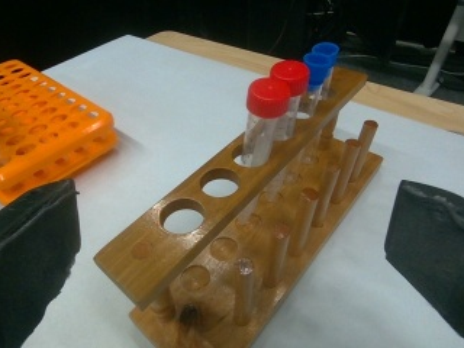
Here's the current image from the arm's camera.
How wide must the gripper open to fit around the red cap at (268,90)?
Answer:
1.9 cm
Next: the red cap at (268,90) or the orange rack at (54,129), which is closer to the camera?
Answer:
the red cap
